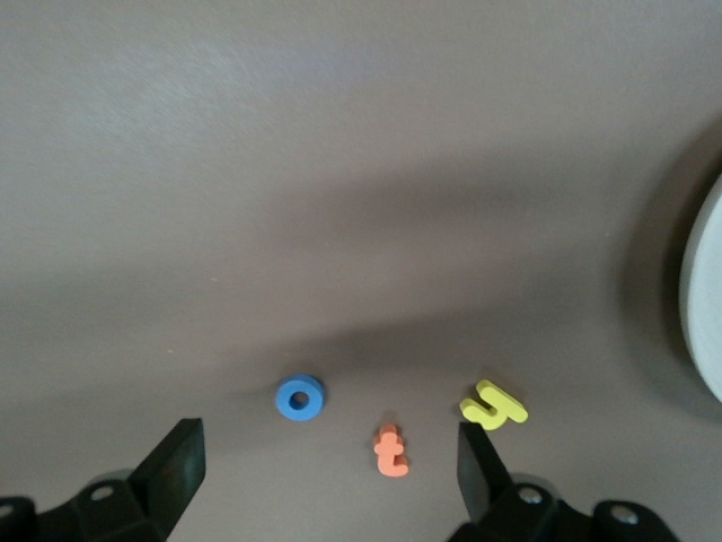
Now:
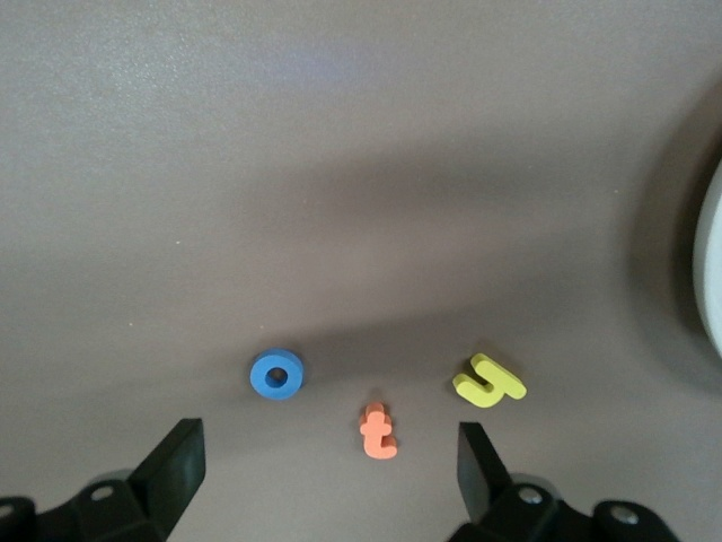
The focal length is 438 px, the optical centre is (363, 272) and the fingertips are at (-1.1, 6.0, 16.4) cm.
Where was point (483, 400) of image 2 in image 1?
[487, 423]
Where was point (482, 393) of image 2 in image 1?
[486, 416]
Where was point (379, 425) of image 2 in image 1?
[392, 445]
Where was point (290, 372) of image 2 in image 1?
[312, 396]
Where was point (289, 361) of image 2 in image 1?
[311, 386]
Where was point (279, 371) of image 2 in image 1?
[301, 395]
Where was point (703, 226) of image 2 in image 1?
[693, 242]
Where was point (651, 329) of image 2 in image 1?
[642, 353]
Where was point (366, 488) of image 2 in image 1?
[379, 504]
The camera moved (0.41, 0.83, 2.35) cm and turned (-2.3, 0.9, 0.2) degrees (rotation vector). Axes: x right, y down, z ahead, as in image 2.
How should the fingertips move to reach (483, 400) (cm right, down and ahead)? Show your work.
In image 1: (487, 423)
Lens distortion: small
Corrected for the turn = (487, 423) rotated by (2.3, -0.9, -0.2) degrees = (479, 403)
Shift in x = 479 - 483 = -4 px, too small to triangulate
Depth ≈ 22.4 cm
Right of the camera = (x - centre x) · depth / focal length = (483 - 363) · 22.4 / 438 = 6.1 cm
Down from the camera = (y - centre y) · depth / focal length = (400 - 272) · 22.4 / 438 = 6.5 cm
Offset = (right, down, depth) - fingertips = (6.1, 6.5, 22.4) - (-1.1, 6.0, 16.4) = (7.2, 0.5, 6.0) cm
Would the fingertips close on that exact spot? no
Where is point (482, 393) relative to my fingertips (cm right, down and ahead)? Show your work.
In image 1: (486, 416)
Lens distortion: small
Corrected for the turn = (486, 416) rotated by (2.3, -0.9, -0.2) degrees = (478, 396)
Shift in x = 478 - 482 = -4 px, too small to triangulate
Depth ≈ 22.3 cm
Right of the camera = (x - centre x) · depth / focal length = (482 - 363) · 22.3 / 438 = 6.1 cm
Down from the camera = (y - centre y) · depth / focal length = (393 - 272) · 22.3 / 438 = 6.2 cm
Offset = (right, down, depth) - fingertips = (6.1, 6.2, 22.3) - (-1.1, 6.0, 16.4) = (7.2, 0.2, 5.9) cm
Would the fingertips close on that exact spot? no
